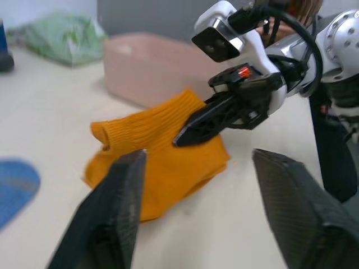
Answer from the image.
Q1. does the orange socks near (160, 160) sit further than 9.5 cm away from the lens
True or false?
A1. True

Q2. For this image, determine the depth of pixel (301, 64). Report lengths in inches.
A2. 8.6 in

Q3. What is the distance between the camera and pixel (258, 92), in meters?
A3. 0.194 m

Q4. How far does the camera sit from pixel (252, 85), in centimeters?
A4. 19.5 cm

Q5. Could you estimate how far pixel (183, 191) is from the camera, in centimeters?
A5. 19.3 cm

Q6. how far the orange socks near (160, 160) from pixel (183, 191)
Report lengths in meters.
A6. 0.034 m

